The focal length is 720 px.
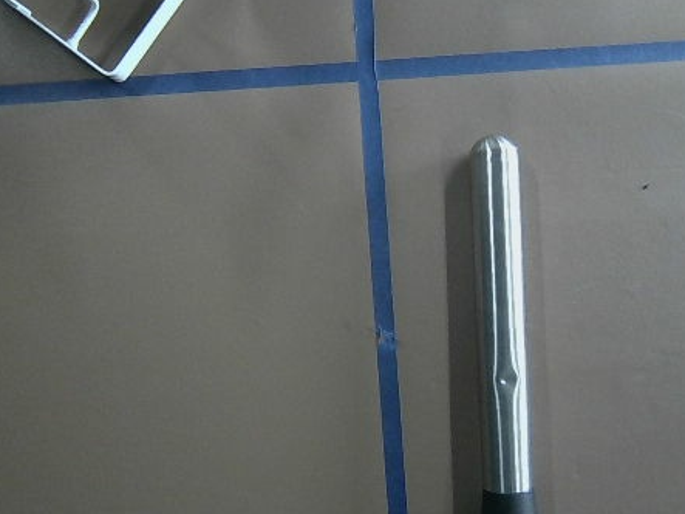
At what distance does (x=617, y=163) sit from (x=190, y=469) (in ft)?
0.872

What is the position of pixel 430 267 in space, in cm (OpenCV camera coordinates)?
(4.5, 0.5, 36.2)

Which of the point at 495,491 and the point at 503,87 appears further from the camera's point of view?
the point at 503,87

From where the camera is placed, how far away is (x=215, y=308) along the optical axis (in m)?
0.366

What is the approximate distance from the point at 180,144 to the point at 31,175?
0.075 meters

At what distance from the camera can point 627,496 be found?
1.169ft

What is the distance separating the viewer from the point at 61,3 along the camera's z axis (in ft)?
1.208

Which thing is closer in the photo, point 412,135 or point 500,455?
point 500,455

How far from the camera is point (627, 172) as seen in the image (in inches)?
14.11

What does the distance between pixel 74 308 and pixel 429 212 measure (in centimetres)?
18.4

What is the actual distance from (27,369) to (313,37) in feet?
0.719

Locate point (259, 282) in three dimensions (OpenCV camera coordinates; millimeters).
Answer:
(-42, 13, 365)

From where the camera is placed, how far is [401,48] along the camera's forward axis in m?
0.364

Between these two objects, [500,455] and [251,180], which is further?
[251,180]

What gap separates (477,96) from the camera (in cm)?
36.2

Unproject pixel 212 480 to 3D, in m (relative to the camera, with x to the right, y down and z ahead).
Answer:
(-0.066, 0.114, 0.365)

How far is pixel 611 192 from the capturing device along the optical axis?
0.359 meters

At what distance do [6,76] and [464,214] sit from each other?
23.7 centimetres

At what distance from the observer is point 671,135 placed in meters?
0.358

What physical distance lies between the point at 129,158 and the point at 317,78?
102 millimetres

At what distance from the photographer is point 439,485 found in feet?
1.182
